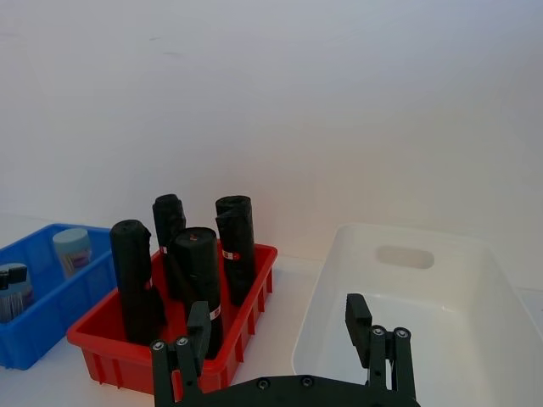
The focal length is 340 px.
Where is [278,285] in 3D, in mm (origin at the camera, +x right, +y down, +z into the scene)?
(14, 133, 546)

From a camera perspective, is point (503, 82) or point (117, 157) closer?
point (503, 82)

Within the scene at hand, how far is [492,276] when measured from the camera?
15.10 inches

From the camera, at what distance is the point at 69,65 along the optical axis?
1.995ft

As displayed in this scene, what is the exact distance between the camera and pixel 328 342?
41.4 cm

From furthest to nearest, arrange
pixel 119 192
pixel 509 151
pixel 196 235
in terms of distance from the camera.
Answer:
pixel 119 192 > pixel 509 151 > pixel 196 235

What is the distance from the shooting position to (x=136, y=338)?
406 mm

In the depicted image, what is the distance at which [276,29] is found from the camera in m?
0.49

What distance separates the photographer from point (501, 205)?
19.07 inches

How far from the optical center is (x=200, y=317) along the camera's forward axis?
0.15m

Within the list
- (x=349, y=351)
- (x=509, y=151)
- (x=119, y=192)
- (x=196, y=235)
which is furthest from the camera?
(x=119, y=192)

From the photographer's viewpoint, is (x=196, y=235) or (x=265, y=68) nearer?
(x=196, y=235)

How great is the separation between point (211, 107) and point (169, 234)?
234 mm

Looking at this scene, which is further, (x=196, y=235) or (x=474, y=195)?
(x=474, y=195)

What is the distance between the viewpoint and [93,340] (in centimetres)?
34.1

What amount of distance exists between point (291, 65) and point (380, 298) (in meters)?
0.37

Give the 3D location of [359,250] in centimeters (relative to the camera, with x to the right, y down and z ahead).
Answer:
(12.9, 6.8, 48.5)

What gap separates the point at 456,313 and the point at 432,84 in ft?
1.03

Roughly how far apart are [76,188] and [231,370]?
0.56 meters

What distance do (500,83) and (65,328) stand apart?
0.66m

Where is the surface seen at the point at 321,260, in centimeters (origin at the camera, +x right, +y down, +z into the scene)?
(9.5, 10.4, 61.2)

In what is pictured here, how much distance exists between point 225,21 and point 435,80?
0.32 m

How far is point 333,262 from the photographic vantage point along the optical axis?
0.44m
